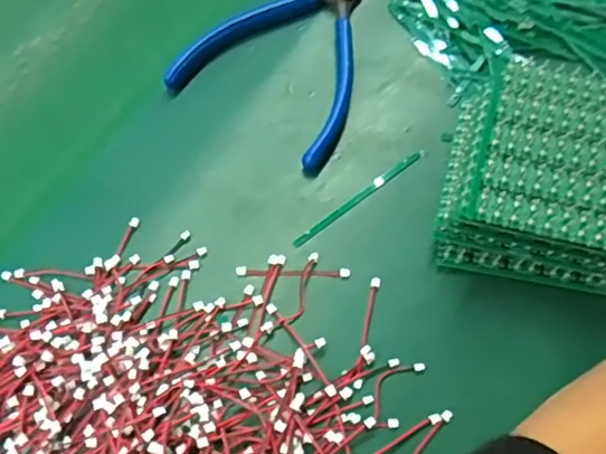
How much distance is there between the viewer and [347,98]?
1.244 feet

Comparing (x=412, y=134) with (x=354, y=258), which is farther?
(x=412, y=134)

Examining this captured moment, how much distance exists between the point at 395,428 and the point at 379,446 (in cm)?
1.1

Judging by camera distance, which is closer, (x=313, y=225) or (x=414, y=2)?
(x=313, y=225)

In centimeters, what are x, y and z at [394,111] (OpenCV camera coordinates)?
(5.2, -6.5, 38.6)

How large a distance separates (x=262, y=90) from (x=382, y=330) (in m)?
0.158

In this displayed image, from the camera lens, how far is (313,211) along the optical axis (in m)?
0.357

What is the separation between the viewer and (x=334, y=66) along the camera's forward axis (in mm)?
400

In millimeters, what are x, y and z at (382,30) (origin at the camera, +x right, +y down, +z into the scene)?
(48, -117, 415)

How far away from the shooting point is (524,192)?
1.002 feet

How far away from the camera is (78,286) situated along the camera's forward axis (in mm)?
334

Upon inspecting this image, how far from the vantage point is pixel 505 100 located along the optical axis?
32.5 centimetres

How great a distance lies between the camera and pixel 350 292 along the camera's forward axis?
13.22 inches

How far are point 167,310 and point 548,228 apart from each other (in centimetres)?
18.7

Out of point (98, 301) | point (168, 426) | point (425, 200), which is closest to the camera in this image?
point (168, 426)

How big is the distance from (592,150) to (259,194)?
0.165 meters

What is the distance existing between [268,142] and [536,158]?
14.2 centimetres

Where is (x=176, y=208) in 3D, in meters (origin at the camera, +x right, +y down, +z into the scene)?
(-0.068, -0.009, 0.354)

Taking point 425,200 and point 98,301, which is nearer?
point 98,301

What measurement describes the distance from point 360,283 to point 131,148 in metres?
0.149

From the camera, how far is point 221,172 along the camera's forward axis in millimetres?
362

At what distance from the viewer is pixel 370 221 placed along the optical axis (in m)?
0.353

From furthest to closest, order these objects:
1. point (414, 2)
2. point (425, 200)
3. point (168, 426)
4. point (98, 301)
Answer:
1. point (414, 2)
2. point (425, 200)
3. point (98, 301)
4. point (168, 426)
